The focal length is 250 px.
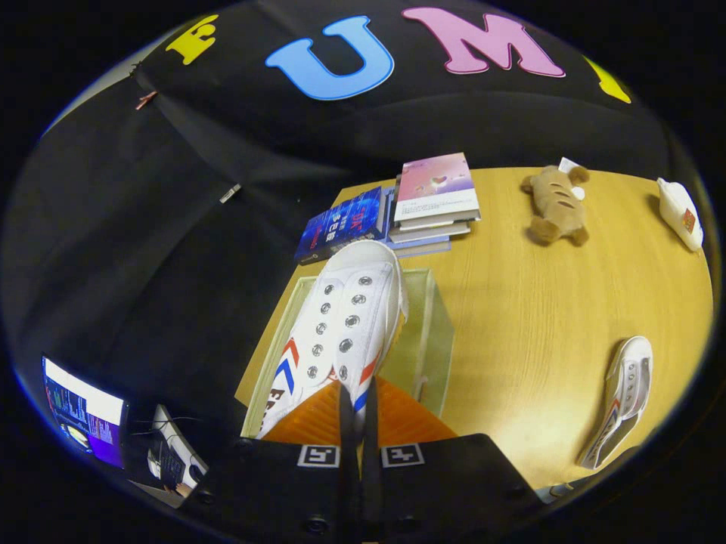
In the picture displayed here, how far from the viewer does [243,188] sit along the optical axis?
86.7 centimetres

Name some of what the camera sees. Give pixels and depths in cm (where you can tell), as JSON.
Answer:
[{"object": "white canvas shoe", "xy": [343, 316], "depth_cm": 15.5}, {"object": "wooden table", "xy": [536, 316], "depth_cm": 30.4}, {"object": "brown plush toy", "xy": [558, 204], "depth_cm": 32.4}, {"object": "blue book", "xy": [341, 224], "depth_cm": 56.5}, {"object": "white bottle", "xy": [680, 213]}, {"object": "clear storage box", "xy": [434, 332]}]

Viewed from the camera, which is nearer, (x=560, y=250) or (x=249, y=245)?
(x=560, y=250)

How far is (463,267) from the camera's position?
424 mm

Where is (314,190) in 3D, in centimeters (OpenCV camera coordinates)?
(-18.3, -36.1, 89.2)

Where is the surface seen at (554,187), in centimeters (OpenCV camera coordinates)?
(36.8, -19.2, 34.5)

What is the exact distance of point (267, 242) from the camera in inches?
38.32

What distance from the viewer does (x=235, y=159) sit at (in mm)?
768

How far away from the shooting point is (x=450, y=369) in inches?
12.75

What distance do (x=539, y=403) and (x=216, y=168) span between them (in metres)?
1.200

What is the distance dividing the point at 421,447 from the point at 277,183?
1000 millimetres

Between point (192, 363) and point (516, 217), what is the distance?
111.3 centimetres

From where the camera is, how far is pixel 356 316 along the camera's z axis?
0.152m

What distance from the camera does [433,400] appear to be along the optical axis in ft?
0.786

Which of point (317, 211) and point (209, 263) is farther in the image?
point (317, 211)

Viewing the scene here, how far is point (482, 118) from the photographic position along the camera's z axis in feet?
1.505

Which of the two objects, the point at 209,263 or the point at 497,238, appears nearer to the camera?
the point at 497,238

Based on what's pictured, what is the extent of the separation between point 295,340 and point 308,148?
0.774 meters
